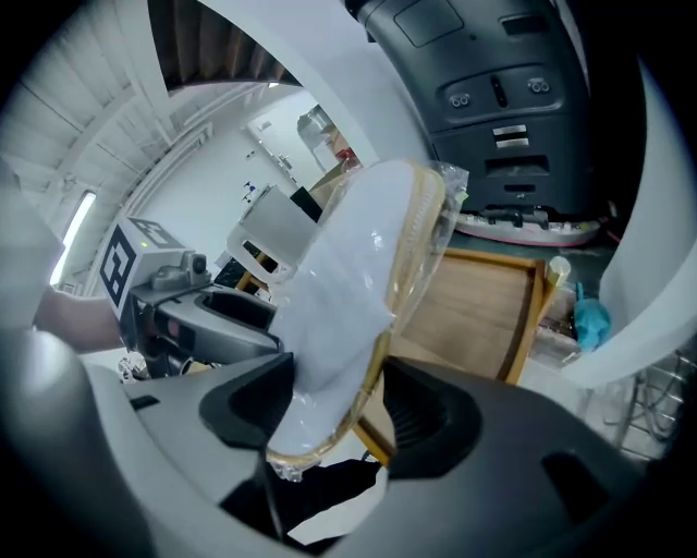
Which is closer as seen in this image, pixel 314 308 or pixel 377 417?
pixel 314 308

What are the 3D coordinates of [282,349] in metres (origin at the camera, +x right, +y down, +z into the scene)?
(-0.039, 0.047, 0.102)

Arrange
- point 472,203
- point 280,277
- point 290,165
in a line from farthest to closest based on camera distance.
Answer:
point 290,165, point 472,203, point 280,277

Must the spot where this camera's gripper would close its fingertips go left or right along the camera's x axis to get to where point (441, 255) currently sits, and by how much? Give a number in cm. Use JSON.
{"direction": "right", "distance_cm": 17.0}

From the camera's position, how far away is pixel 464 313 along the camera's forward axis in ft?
0.59

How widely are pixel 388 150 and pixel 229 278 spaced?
0.75m

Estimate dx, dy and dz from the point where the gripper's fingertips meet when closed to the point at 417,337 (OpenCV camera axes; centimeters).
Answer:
(11.1, 2.6, 9.9)

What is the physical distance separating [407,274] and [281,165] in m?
3.42

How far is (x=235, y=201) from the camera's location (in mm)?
2359

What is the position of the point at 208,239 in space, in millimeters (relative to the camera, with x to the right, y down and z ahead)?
(-2225, -669, 2286)

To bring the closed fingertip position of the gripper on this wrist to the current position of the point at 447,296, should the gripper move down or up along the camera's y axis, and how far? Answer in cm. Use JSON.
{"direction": "up", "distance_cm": 2.8}

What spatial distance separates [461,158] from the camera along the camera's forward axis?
405 mm

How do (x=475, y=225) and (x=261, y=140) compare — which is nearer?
(x=475, y=225)

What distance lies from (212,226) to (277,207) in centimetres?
288.4

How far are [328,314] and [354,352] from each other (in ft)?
0.08

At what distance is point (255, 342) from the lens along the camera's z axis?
0.10 meters

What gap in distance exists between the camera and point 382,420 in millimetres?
169

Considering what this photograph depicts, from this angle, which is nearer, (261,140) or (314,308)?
(314,308)

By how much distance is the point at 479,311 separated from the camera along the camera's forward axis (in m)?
0.17

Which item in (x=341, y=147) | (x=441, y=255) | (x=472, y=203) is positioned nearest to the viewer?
(x=441, y=255)

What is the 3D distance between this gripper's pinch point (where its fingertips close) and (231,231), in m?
0.34

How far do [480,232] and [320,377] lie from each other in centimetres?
75.2

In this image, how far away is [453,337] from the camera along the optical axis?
174 millimetres

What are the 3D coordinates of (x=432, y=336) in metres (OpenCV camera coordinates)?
(0.119, 0.074, 0.192)

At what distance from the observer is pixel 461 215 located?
1.910ft

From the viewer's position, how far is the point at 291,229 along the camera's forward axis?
0.36 m

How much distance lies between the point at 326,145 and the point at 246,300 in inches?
54.57
